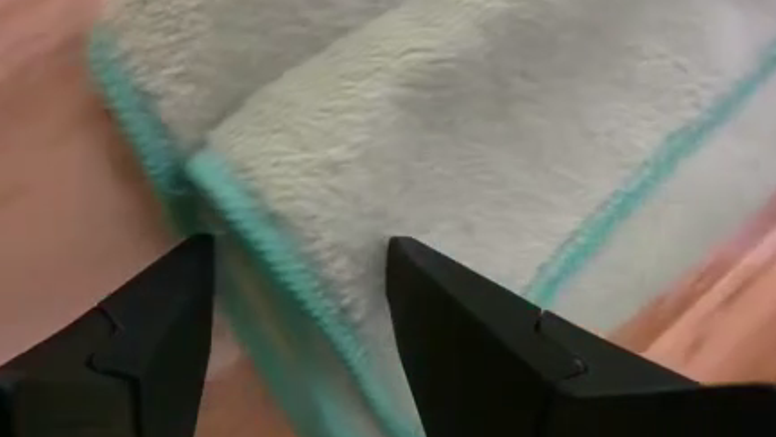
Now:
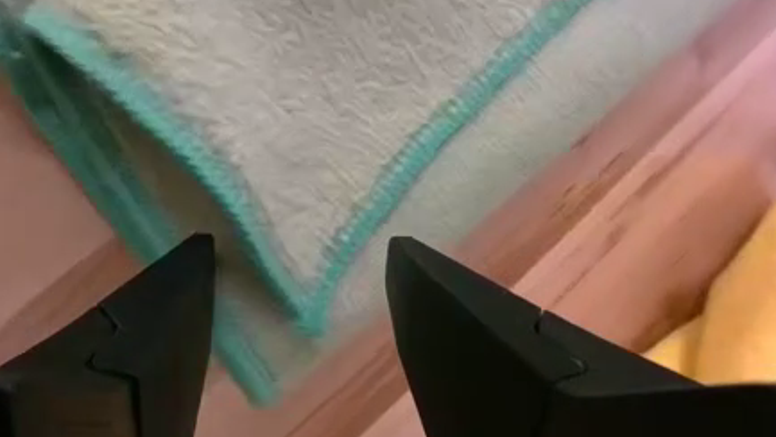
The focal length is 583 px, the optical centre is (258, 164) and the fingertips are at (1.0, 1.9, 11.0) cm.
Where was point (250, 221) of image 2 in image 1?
[356, 354]
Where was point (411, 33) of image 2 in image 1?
[545, 156]
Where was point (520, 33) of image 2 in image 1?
[646, 161]
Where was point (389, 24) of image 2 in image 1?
[526, 147]
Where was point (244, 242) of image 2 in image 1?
[351, 375]
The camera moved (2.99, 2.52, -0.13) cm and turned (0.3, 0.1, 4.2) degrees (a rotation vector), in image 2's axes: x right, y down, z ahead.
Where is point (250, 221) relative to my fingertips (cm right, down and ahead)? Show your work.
Match in image 1: (356, 354)
Lens distortion: small
With the camera's turn undone = (356, 354) rotated by (-0.3, -0.1, -4.2) degrees = (369, 350)
Disparity in y = 350 - 221 = 129 px
Pixels from centre = 350 - 164 = 186 px
Depth = (focal length · move down - pixels from centre · move ahead) / disparity = (583 · 2.52 - 186 · (-0.13)) / 129 = (1469.16 - (-24.18)) / 129 = 1493.34 / 129 = 11.6 cm
Right of the camera = (x - centre x) · depth / focal length = (250 - 258) · 11.6 / 583 = -0.2 cm
Down from the camera = (y - centre y) · depth / focal length = (221 - 164) · 11.6 / 583 = 1.1 cm
From the fingertips = (right, down, depth) - fingertips = (-0.2, 1.1, 11.6) - (1.0, 1.9, 11.0) = (-1.2, -0.8, 0.6) cm
Would closing now pinch that exact spot? maybe
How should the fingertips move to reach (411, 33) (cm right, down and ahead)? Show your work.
Match in image 1: (545, 156)
Lens distortion: small
With the camera's turn undone = (545, 156) rotated by (-0.3, -0.1, -4.2) degrees = (542, 138)
Disparity in x = 542 - 411 = 131 px
Pixels from centre = 542 - 258 = 284 px
Depth = (focal length · move right - pixels from centre · move ahead) / disparity = (583 · 2.99 - 284 · (-0.13)) / 131 = (1743.17 - (-36.92)) / 131 = 1780.09 / 131 = 13.6 cm
Right of the camera = (x - centre x) · depth / focal length = (411 - 258) · 13.6 / 583 = 3.6 cm
Down from the camera = (y - centre y) · depth / focal length = (33 - 164) · 13.6 / 583 = -3.1 cm
From the fingertips = (right, down, depth) - fingertips = (3.6, -3.1, 13.6) - (1.0, 1.9, 11.0) = (2.6, -5.0, 2.6) cm
Would closing now pinch that exact spot? no
